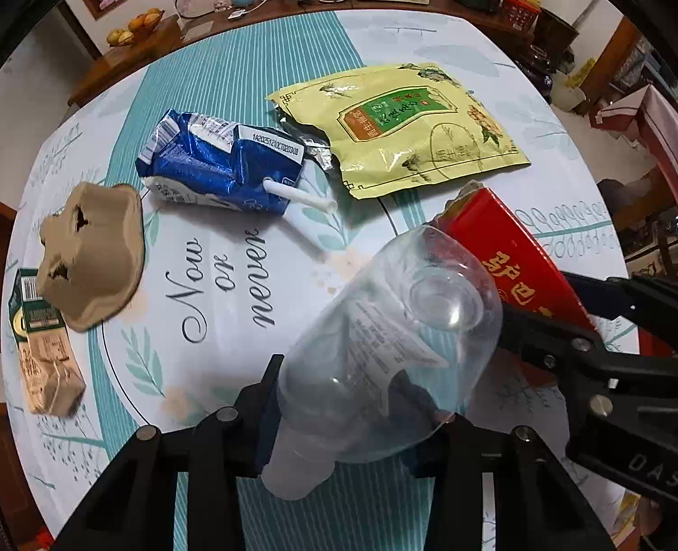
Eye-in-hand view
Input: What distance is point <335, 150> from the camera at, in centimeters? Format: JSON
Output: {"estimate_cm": 14.1}
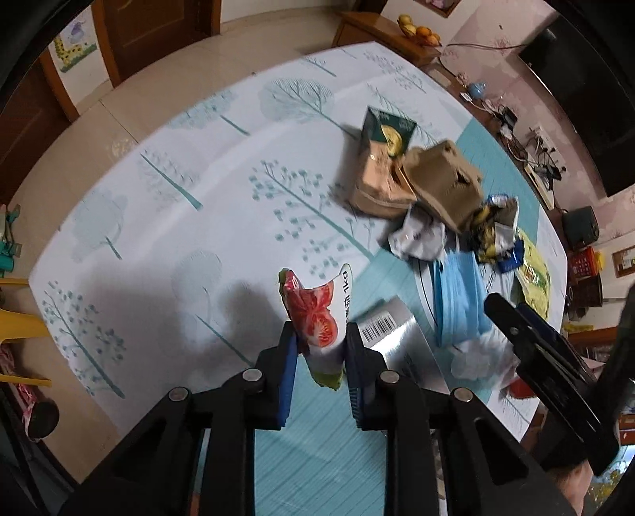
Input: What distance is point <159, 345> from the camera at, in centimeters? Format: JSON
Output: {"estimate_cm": 14.5}
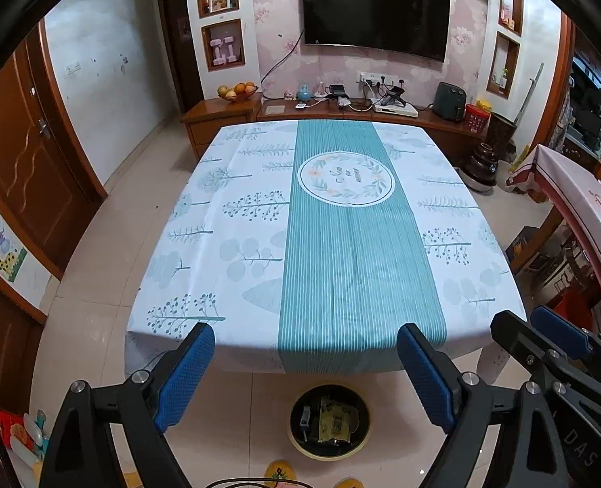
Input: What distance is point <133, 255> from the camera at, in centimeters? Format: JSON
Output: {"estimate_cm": 125.2}
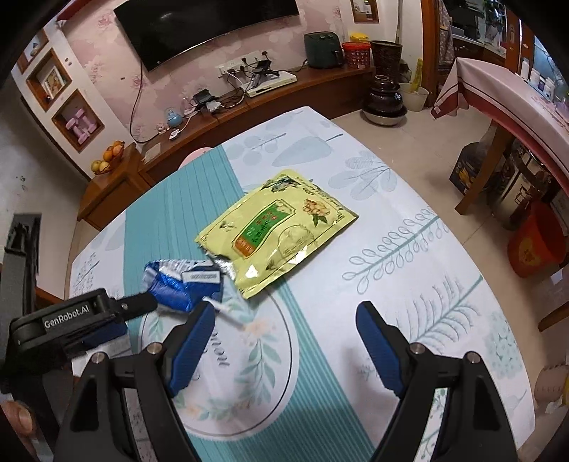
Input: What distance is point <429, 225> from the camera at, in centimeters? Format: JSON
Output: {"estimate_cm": 19.7}
